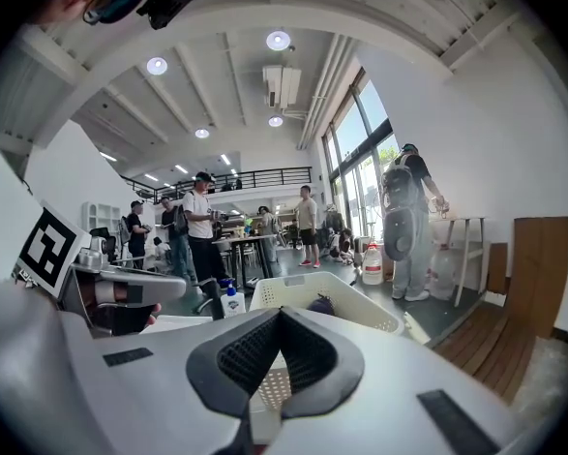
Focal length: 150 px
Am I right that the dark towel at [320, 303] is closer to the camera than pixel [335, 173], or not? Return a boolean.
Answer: True
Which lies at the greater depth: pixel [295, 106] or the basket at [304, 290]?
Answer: Probably pixel [295, 106].
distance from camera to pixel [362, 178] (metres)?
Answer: Maybe 3.43 m.
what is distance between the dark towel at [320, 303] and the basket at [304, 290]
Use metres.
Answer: Roughly 0.07 m in a straight line.
